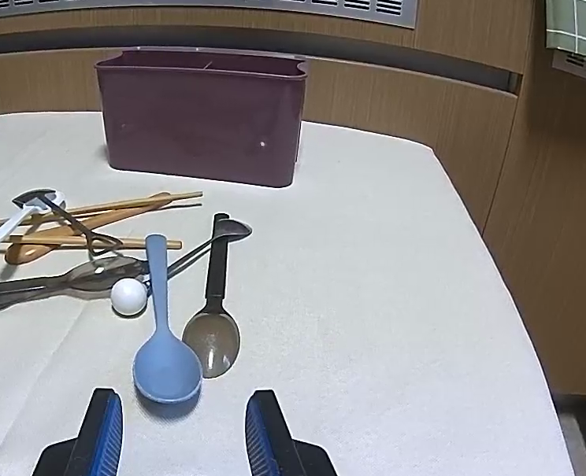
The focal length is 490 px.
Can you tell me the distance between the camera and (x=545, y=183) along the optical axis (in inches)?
24.17

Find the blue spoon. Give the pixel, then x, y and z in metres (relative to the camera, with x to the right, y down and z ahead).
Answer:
(164, 342), at (-0.069, 0.057, 0.251)

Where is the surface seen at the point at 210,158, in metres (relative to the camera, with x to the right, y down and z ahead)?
(-0.072, -0.072, 0.429)

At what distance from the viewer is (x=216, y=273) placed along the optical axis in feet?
1.042

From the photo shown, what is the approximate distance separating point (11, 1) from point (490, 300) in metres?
0.632

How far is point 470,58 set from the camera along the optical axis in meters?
0.541

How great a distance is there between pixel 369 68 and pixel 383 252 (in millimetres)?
284

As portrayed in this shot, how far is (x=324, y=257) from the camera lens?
354mm

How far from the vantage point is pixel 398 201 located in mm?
450

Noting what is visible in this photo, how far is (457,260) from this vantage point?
14.78 inches

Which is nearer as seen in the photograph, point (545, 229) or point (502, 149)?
point (502, 149)

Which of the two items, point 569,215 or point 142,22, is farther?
point 569,215

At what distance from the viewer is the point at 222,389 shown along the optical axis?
0.780 ft

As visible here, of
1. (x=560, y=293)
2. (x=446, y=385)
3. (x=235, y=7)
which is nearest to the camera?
(x=446, y=385)

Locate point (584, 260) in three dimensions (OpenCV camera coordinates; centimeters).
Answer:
(47.0, 2.4, 67.1)

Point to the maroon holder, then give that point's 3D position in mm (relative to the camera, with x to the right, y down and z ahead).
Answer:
(200,119), at (-77, -104, 408)

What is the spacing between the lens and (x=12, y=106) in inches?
22.75

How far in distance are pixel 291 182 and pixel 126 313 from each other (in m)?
0.222

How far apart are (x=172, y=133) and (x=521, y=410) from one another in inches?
13.85
